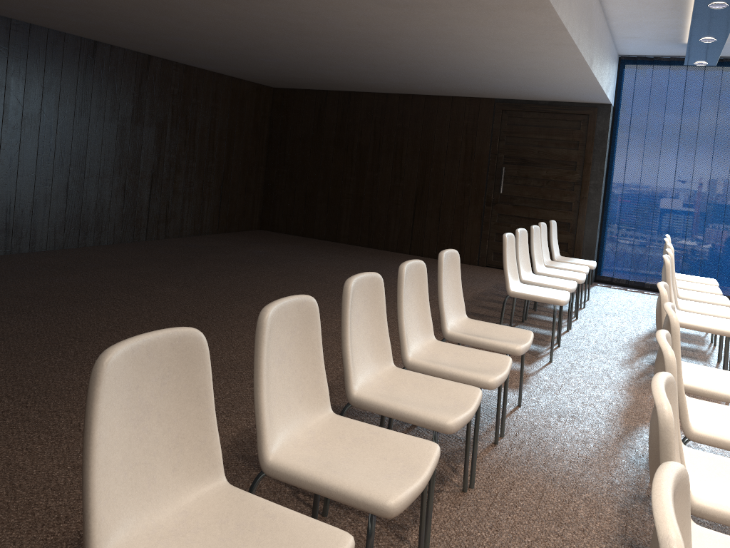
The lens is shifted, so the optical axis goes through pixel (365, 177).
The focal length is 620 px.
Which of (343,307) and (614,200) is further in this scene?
(614,200)

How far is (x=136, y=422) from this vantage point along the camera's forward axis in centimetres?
151

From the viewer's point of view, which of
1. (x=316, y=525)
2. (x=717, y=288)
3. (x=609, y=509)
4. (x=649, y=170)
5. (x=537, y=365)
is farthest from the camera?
(x=649, y=170)

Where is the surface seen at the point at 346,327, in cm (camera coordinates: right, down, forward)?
(-7, 59, 244)

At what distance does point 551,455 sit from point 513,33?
9.95ft

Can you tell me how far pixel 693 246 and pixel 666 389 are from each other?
24.3ft

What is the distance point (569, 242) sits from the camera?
8.62 m

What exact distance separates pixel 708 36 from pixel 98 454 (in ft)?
21.3

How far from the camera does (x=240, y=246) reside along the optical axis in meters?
8.75

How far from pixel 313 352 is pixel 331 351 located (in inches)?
92.3

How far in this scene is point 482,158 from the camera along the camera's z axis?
30.0ft

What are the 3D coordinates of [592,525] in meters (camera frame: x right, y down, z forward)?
(0.92, 1.41, 2.53)

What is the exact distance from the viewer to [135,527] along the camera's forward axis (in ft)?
4.72

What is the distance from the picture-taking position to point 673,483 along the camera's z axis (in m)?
1.04

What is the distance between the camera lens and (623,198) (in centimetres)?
851

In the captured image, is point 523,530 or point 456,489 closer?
point 523,530

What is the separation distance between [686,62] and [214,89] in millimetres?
6390

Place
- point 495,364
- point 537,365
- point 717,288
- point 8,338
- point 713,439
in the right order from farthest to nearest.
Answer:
point 717,288 > point 537,365 > point 8,338 > point 495,364 > point 713,439

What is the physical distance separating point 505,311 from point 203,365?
5.06 meters

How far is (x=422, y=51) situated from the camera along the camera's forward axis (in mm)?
5969

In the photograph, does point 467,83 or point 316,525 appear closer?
point 316,525

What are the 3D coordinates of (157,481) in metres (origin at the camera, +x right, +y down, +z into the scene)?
(-0.51, 0.75, 1.54)

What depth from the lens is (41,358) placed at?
3746 millimetres
